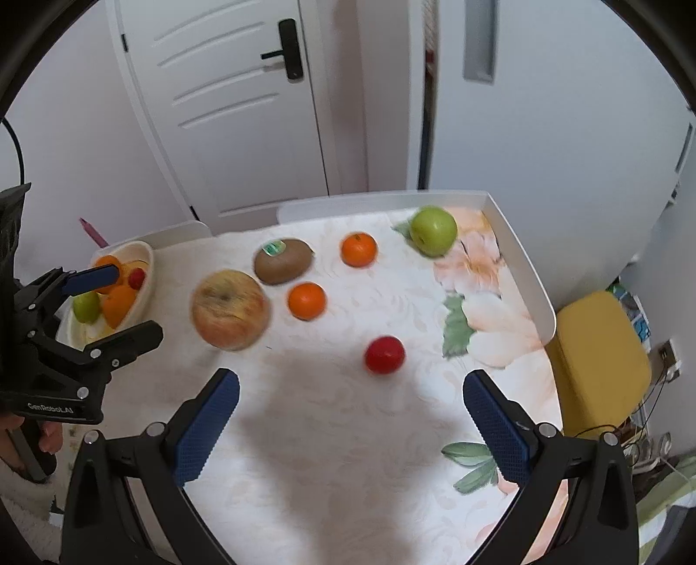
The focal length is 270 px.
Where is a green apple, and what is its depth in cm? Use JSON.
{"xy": [433, 226], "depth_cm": 25.5}
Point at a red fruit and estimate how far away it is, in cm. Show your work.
Location: (385, 356)
Edges: (366, 364), (403, 346)
Size in the image = √((403 − 366)² + (364 − 346)²) = 41 px
True size ≈ 3.3 cm
Depth = focal length × true size ÷ size in the image = 270 × 3.3 ÷ 41 = 21.7 cm
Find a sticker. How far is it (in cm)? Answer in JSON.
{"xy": [274, 248], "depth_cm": 26.1}
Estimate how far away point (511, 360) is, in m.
0.207
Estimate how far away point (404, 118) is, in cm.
30.7
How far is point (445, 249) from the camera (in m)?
0.267
